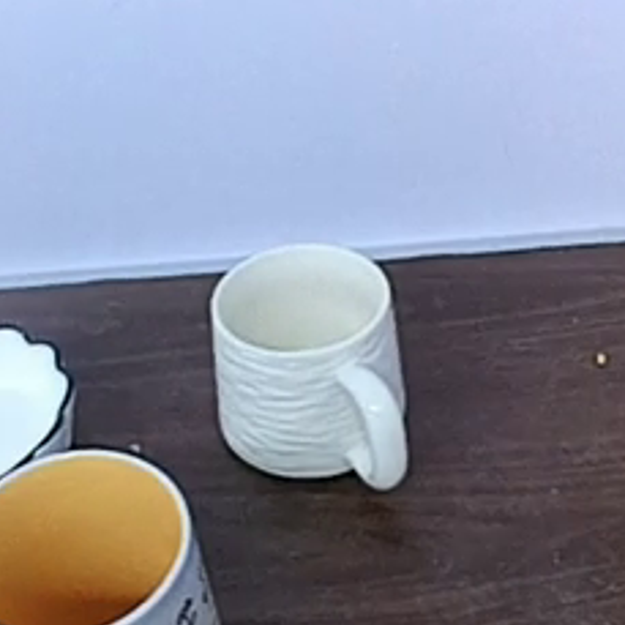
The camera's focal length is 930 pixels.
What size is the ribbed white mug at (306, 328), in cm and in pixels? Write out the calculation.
Physical size ≈ 12.2 cm
Edges: (300, 246), (317, 477)
Size in pixels = √((317 - 300)² + (477 - 246)²) = 232 px
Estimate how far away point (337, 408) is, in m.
0.45
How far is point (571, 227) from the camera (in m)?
0.66
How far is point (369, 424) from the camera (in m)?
0.42
